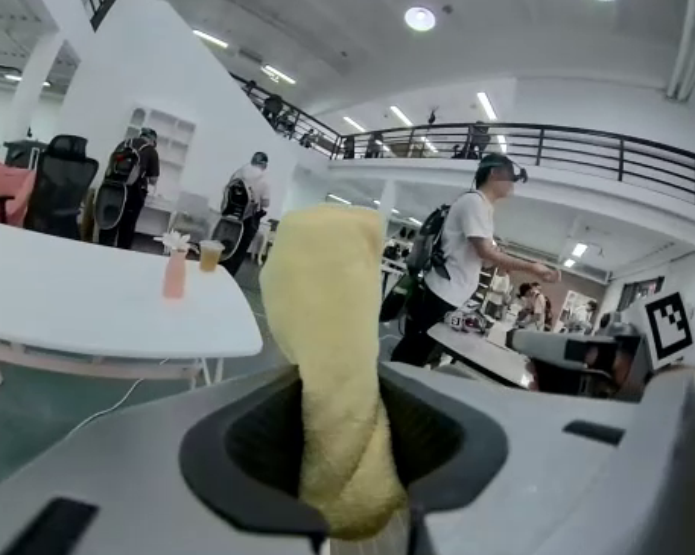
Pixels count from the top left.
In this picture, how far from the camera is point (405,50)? approximately 3.739 m
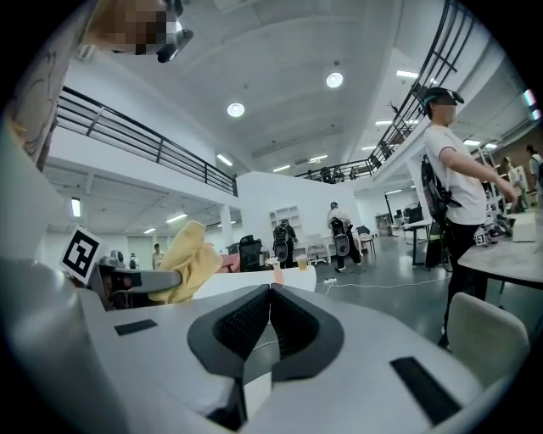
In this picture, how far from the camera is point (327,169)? approximately 5.447 m
